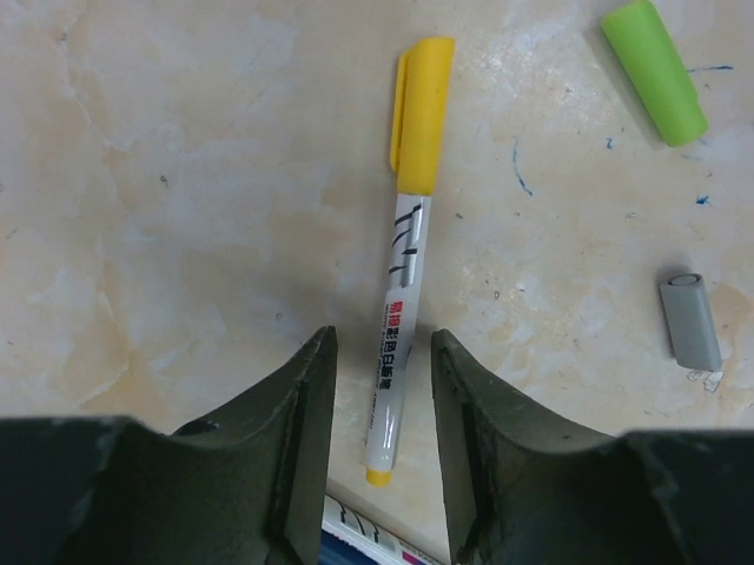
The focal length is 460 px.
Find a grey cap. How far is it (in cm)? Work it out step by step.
Pixel: (692, 321)
Endpoints: (678, 274), (700, 369)
Size in the image = √((700 − 678)² + (369 − 274)²) = 98 px
Real size ≈ 3.2 cm
Distance from the camera = focal length × real size ÷ size in the image = 460 × 3.2 ÷ 98 = 15.0 cm
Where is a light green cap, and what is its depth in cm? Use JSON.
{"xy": [656, 73], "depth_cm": 12.3}
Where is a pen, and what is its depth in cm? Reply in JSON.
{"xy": [401, 296], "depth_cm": 14.2}
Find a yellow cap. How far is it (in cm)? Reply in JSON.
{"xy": [423, 112], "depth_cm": 12.6}
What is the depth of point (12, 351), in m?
0.15
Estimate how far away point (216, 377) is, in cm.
15.7
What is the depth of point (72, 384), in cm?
15.7
